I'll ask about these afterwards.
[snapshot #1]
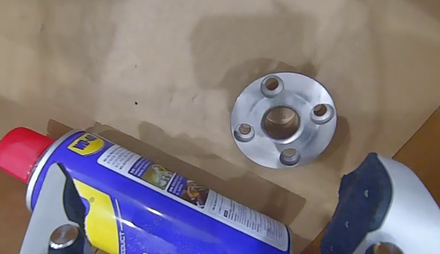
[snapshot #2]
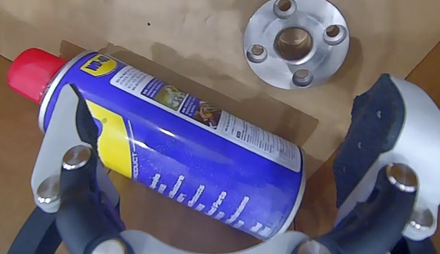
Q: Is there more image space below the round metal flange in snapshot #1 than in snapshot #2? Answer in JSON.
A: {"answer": "no"}
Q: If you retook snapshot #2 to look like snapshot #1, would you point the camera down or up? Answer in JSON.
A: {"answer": "up"}
